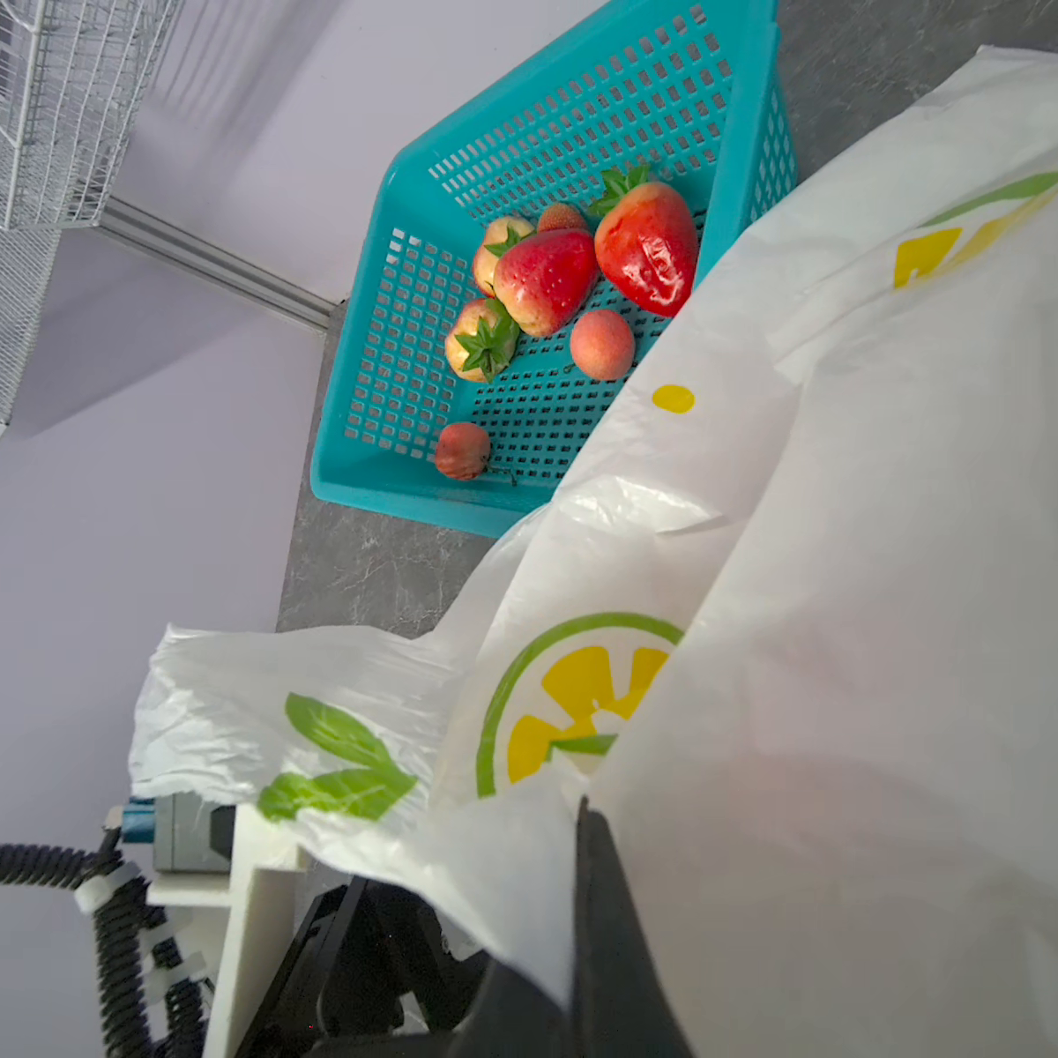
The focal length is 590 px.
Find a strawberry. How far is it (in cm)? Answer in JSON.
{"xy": [644, 236], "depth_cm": 34.2}
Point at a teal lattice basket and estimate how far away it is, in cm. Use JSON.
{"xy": [651, 85], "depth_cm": 32.6}
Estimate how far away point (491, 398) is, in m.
0.49
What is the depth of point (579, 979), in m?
0.06
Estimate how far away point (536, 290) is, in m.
0.40
